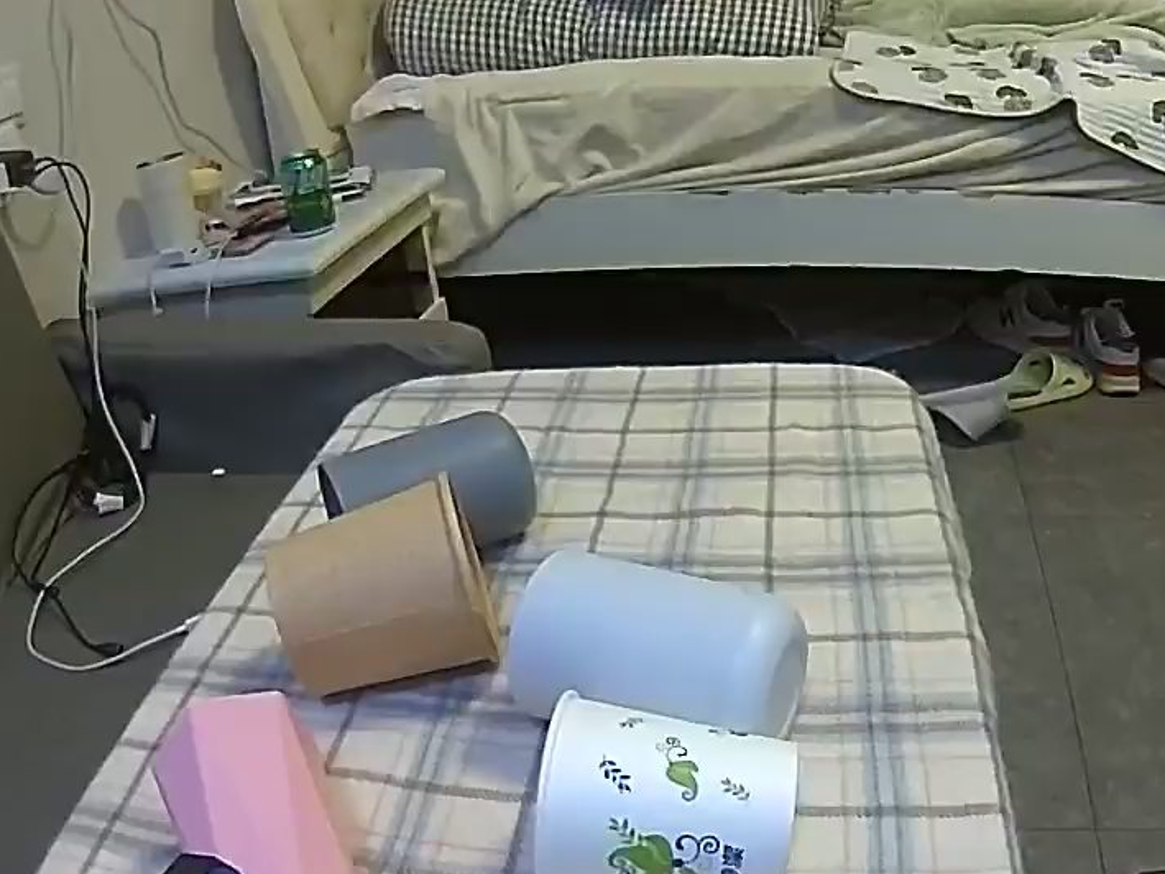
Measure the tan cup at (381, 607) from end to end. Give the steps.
Actual size ≈ 7.6 cm
Edges: (350, 512), (405, 677)
Size in pixels = √((405 − 350)² + (677 − 512)²) = 174 px
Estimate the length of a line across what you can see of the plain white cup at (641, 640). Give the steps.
Actual size ≈ 11.2 cm
Edges: (512, 629), (805, 654)
Size in pixels = √((805 − 512)² + (654 − 629)²) = 294 px
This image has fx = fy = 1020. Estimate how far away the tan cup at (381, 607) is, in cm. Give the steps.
Depth = focal length × actual size ÷ size in pixels = 1020 × 7.6 ÷ 174 = 44.6 cm
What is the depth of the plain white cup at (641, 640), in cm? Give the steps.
Depth = focal length × actual size ÷ size in pixels = 1020 × 11.2 ÷ 294 = 38.9 cm
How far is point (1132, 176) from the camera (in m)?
1.453
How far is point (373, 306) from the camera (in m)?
1.500
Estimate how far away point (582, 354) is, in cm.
192.3
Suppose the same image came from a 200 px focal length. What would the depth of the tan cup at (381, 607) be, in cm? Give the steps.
Depth = focal length × actual size ÷ size in pixels = 200 × 7.6 ÷ 174 = 8.7 cm
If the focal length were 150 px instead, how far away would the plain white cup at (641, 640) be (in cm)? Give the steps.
Depth = focal length × actual size ÷ size in pixels = 150 × 11.2 ÷ 294 = 5.7 cm
